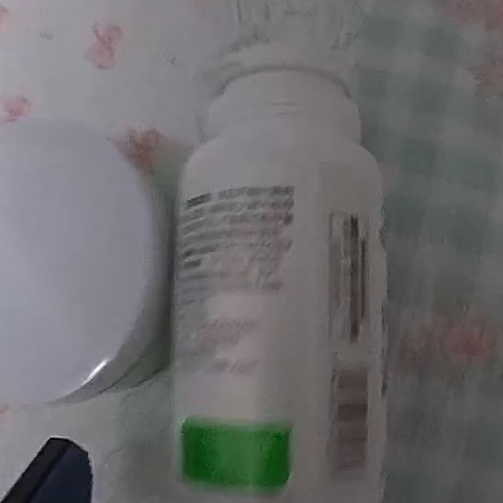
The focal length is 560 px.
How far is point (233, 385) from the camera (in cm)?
11.2
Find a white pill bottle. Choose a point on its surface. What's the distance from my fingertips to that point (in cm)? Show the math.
Where the fingertips would meet: pixel (311, 444), depth ≈ 12.9 cm
White pill bottle: pixel (285, 308), depth ≈ 11.6 cm
Forward = object depth - fingertip depth = 11.6 - 12.9 = -1.3 cm
Right of the fingertips ≈ -0.5 cm
Down from the fingertips ≈ -3.3 cm
Straight-line distance = √(forward² + right² + down²) = √((-1.3)² + (-0.5)² + (-3.3)²) = 3.6 cm
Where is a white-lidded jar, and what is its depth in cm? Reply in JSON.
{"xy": [46, 259], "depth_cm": 11.9}
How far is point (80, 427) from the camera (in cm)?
14.7
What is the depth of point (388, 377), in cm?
14.4
